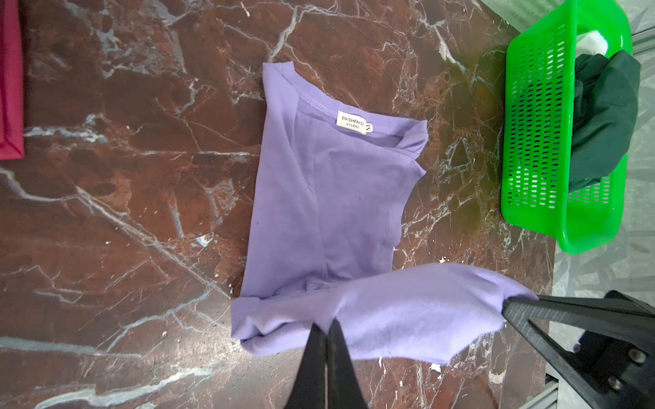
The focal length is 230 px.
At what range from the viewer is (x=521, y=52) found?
0.375 m

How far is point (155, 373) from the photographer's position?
0.637 ft

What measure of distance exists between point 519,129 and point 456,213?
0.564 feet

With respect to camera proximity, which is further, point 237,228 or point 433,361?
point 237,228

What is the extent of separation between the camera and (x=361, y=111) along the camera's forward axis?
271 mm

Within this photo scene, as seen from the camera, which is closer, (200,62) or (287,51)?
(200,62)

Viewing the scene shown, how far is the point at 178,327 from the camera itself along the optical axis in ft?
0.657

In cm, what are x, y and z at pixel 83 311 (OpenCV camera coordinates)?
(-18.2, 7.6, 17.2)

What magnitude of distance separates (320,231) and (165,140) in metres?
0.160

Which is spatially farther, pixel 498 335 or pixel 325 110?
pixel 498 335

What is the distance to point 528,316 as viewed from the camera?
16.7cm

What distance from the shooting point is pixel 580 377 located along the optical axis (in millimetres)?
151

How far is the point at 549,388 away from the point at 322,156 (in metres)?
0.773

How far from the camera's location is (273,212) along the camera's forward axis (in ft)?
0.739

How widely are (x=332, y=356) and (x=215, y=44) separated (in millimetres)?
243

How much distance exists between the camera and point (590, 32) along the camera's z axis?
14.60 inches

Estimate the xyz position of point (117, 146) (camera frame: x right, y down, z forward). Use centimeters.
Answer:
(-16.1, -4.1, 17.7)

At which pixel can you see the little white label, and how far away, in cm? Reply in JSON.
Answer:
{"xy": [350, 122], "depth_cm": 26.4}
